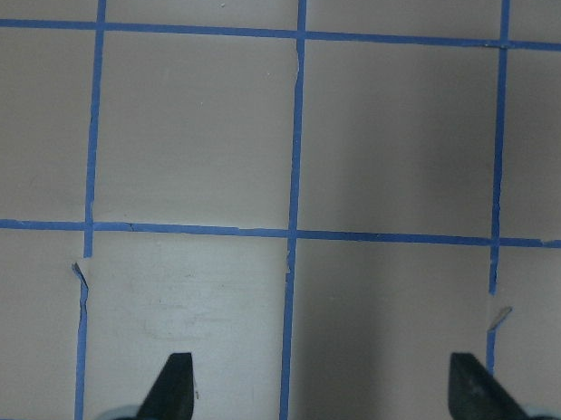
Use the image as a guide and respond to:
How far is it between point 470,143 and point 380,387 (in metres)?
0.310

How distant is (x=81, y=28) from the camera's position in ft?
1.646

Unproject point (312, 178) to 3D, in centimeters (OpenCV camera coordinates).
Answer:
(3.8, -3.7, 49.8)

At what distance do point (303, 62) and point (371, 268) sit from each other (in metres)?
0.257

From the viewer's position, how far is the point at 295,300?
495 mm

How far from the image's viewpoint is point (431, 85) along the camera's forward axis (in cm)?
50.0

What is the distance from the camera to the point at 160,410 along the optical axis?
0.367ft

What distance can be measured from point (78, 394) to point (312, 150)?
1.305ft

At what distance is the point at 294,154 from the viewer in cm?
49.8

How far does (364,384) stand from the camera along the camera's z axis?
19.43 inches

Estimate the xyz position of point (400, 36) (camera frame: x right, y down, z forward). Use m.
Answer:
(0.143, -0.207, 0.501)

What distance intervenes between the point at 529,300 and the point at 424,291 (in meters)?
0.126

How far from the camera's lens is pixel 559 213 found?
19.56 inches

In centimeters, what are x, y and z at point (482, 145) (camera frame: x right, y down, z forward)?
(24.1, -7.7, 49.8)

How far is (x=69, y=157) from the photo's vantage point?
1.638 ft

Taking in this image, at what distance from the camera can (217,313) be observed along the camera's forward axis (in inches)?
19.50

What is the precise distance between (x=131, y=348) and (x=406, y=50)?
0.481 meters

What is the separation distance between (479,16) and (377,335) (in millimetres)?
400
